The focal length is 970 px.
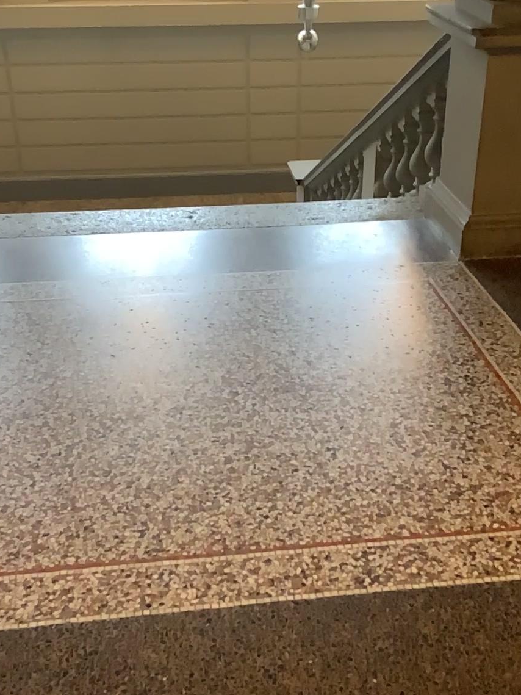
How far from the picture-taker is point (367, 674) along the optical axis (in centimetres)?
193

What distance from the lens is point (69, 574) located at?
7.29 feet

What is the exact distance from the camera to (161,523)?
94.1 inches

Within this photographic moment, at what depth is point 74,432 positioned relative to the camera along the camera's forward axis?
109 inches

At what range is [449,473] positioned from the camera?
8.49 feet

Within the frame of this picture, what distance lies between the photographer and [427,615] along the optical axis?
2.09 metres

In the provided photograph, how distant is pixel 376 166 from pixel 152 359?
209cm

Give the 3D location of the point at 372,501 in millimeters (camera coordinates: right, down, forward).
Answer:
(286, 393, 2472)

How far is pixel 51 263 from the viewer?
402 cm

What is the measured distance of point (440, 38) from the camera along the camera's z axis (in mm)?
4081

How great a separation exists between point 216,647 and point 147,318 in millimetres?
1693

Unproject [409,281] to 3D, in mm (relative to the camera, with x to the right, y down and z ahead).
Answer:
(579, -258, 3794)

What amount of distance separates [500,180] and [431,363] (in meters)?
1.14

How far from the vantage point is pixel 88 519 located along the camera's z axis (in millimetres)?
2406

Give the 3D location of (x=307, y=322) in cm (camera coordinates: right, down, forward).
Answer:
(17, -9, 345)
